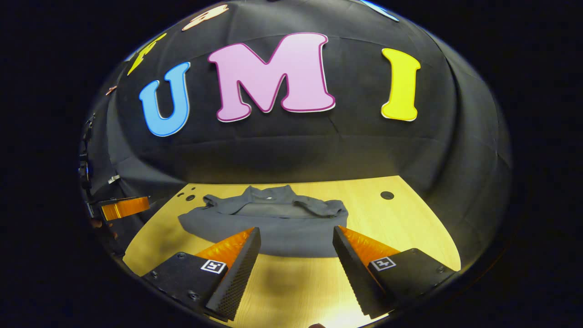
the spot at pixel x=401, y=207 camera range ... 0.360 metres
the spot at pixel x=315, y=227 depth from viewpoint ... 0.348 metres
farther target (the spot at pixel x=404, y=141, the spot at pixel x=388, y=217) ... the spot at pixel x=404, y=141
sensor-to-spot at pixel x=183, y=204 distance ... 0.494 metres
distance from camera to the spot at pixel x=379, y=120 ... 0.393 metres
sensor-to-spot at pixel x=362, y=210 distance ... 0.395 metres
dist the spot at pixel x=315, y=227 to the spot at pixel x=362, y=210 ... 0.164 metres
